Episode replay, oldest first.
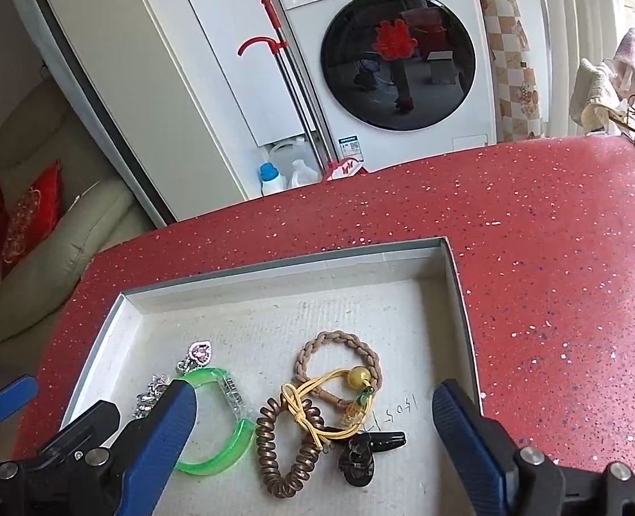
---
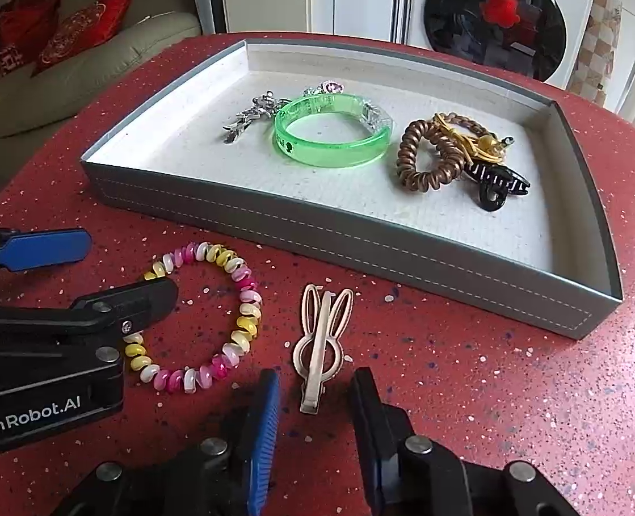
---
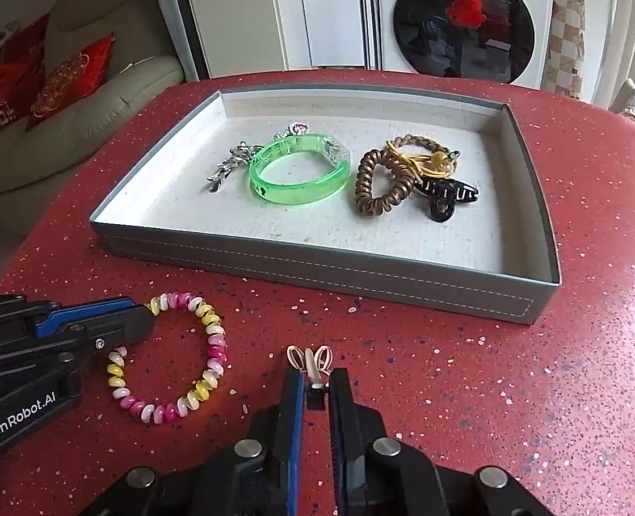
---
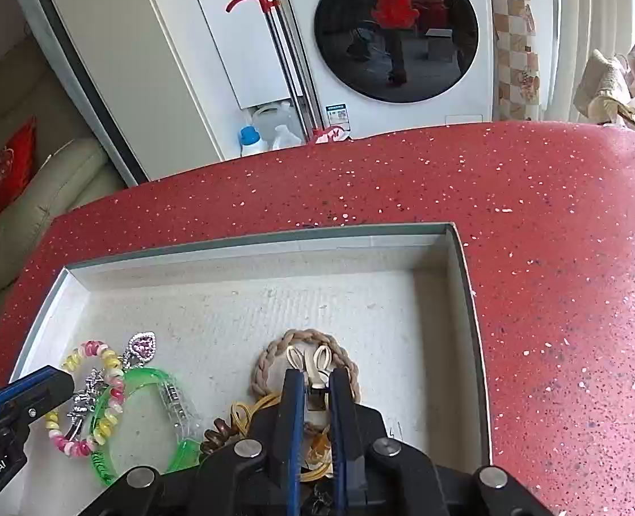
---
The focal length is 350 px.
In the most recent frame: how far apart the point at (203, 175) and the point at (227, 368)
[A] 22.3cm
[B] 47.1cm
A
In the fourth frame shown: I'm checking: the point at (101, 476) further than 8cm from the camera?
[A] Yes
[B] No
A
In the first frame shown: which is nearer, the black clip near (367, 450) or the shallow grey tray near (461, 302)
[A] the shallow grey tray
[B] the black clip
B
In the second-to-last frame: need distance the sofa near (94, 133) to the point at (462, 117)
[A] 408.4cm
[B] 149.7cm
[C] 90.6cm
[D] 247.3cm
C
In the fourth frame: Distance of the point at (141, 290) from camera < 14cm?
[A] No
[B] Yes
A
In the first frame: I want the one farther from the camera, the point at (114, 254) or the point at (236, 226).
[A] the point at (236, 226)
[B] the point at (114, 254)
B
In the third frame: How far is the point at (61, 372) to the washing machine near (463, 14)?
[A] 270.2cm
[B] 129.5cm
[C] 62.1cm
B
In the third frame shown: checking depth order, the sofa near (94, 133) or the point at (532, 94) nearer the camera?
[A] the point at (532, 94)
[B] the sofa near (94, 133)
A
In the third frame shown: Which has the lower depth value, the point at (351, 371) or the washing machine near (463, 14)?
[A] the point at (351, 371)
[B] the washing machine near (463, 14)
A
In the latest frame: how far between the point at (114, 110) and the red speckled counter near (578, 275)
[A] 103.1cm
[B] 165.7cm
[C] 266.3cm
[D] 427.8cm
A
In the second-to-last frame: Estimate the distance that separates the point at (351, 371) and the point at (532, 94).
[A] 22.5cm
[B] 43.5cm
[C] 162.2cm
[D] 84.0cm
B
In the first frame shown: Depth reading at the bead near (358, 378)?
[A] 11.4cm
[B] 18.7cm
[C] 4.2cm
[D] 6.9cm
B
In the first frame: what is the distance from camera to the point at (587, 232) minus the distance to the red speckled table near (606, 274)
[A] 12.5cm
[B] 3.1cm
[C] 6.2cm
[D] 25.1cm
B
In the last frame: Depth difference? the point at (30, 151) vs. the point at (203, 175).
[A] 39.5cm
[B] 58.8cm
B
